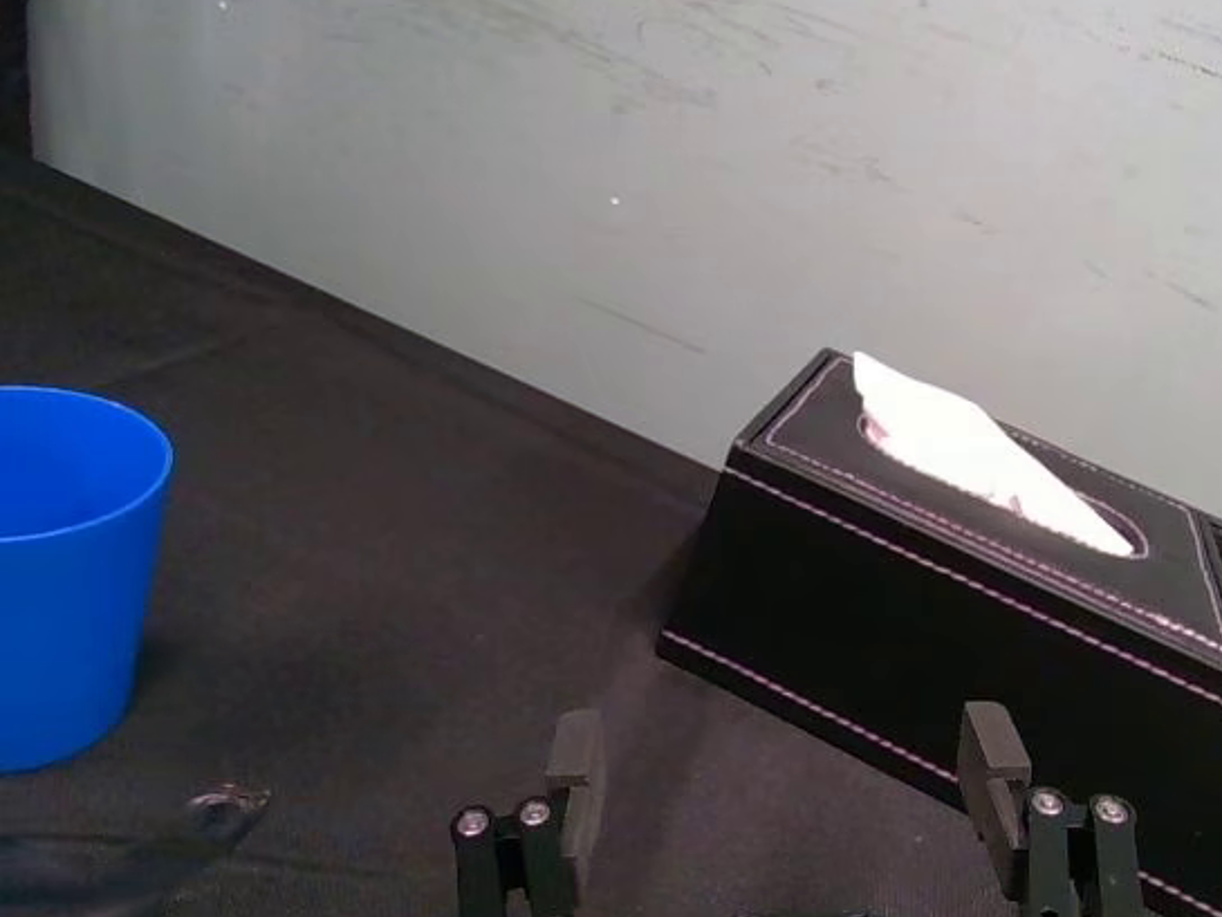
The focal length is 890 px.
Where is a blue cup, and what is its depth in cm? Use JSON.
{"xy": [68, 575], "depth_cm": 19.1}
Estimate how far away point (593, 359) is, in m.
0.763
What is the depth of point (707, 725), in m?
0.310
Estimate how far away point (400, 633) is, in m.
0.301
